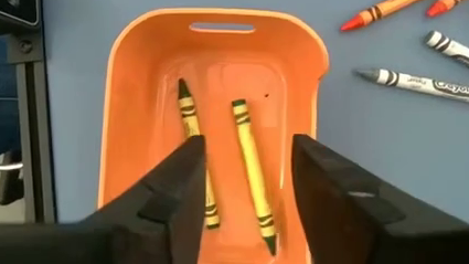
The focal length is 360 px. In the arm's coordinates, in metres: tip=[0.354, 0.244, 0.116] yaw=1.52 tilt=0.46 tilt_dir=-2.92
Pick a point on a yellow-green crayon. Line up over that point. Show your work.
Yellow-green crayon: at (255, 178)
Spot straight below the gripper: (260, 140)
Error right in the picture ≈ -0.003 m
Error up in the picture ≈ -0.022 m
Picture right, in the arm's axes = (cos(yaw), sin(yaw)) = (cos(1.52), sin(1.52)) = (0.051, 0.999)
Picture up, in the arm's axes = (-sin(yaw), cos(yaw)) = (-0.999, 0.051)
Move = error right × picture right + error up × picture up = -0.003 × (0.051, 0.999) + (-0.022) × (-0.999, 0.051) = (0.022, -0.004) m
New position = tip + move = (0.354, 0.244) + (0.022, -0.004) = (0.376, 0.240) m
Distance to move = √(0.022² + (-0.004)²) = 0.022 m
Already lined up (within 0.02 m)? 0.022 ≥ 0.02, so no
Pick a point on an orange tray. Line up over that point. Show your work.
Orange tray: at (259, 64)
Spot straight below the gripper: (260, 140)
Error right in the picture ≈ 0.000 m
Error up in the picture ≈ 0.046 m
Picture right, in the arm's axes = (cos(yaw), sin(yaw)) = (cos(1.52), sin(1.52)) = (0.051, 0.999)
Picture up, in the arm's axes = (-sin(yaw), cos(yaw)) = (-0.999, 0.051)
Move = error right × picture right + error up × picture up = 0.000 × (0.051, 0.999) + 0.046 × (-0.999, 0.051) = (-0.046, 0.002) m
New position = tip + move = (0.354, 0.244) + (-0.046, 0.002) = (0.308, 0.246) m
Distance to move = √((-0.046)² + 0.002²) = 0.046 m
Already lined up (within 0.02 m)? 0.046 ≥ 0.02, so no
